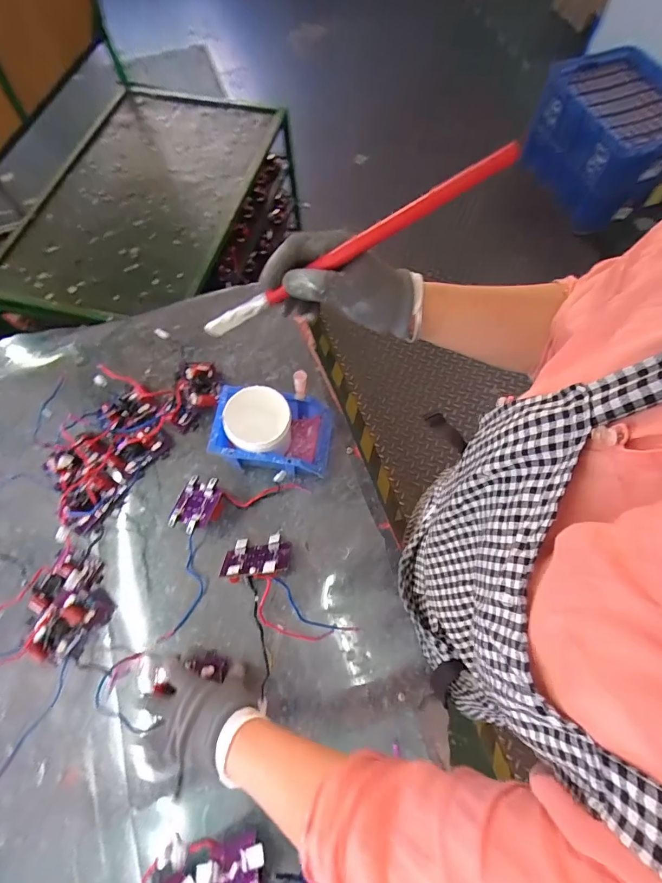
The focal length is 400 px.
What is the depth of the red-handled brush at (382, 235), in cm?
32.8
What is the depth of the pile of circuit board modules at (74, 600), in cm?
58.6
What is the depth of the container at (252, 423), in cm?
64.1
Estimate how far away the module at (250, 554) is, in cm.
59.0
